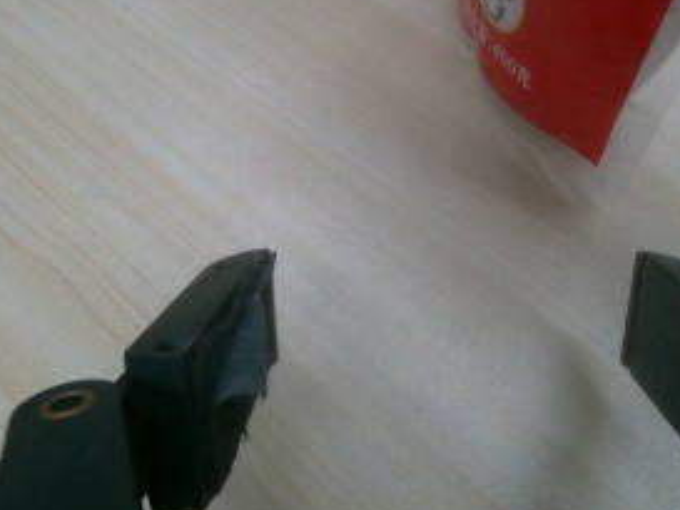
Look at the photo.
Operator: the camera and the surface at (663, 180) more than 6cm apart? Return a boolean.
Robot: true
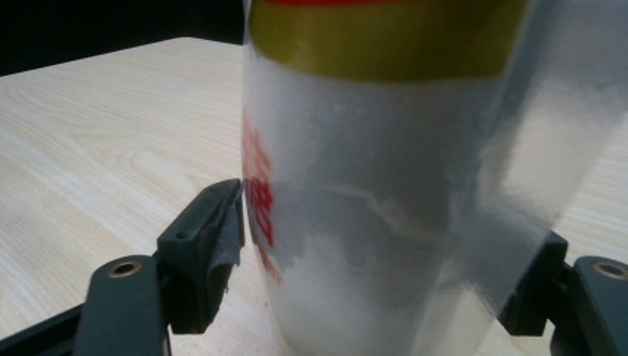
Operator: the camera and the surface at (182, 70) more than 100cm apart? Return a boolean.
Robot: false
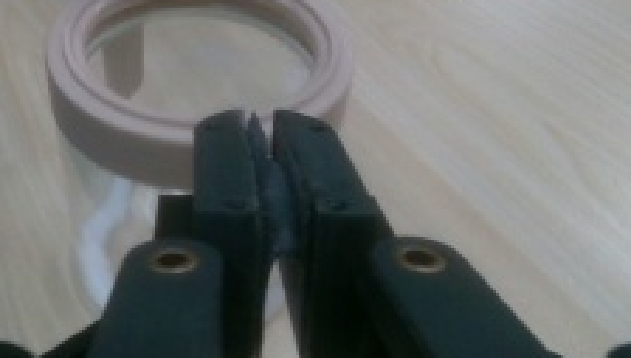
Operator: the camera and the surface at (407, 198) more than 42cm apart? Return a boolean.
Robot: false
